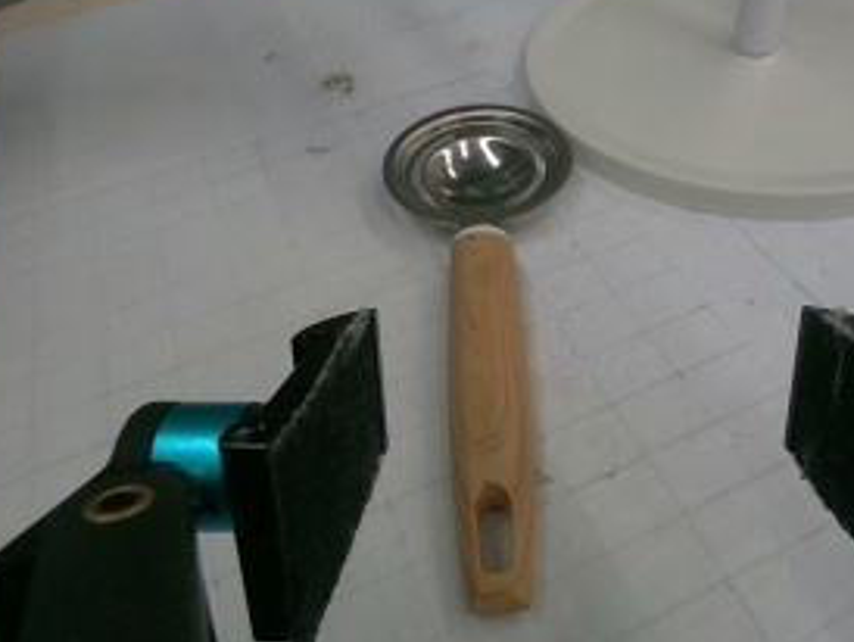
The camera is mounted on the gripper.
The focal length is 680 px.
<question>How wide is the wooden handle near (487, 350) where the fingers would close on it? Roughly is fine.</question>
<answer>About 2 cm, judging by the image.</answer>
